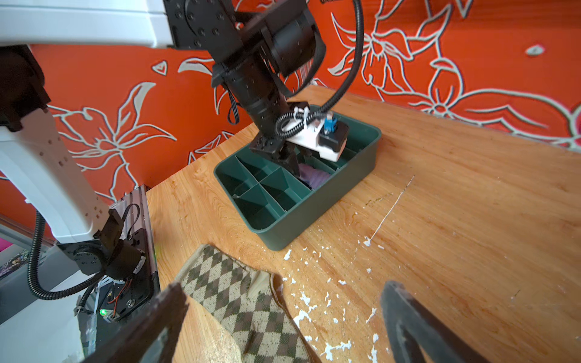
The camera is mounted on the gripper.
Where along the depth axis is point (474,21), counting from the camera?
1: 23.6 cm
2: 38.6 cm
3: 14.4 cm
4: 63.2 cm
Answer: 2
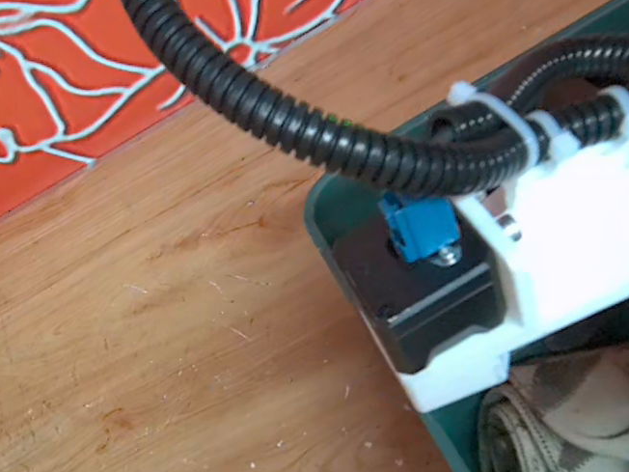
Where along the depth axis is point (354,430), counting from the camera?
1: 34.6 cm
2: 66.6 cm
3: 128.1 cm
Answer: 1
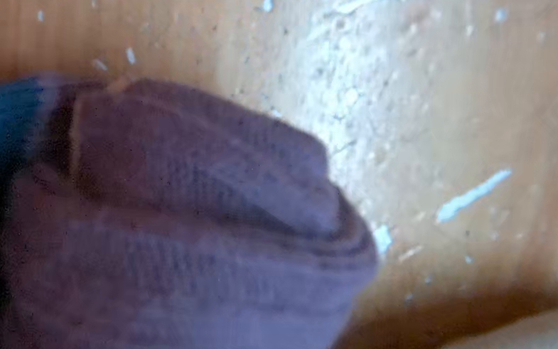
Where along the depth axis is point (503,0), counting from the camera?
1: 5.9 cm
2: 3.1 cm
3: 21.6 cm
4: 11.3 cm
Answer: 4
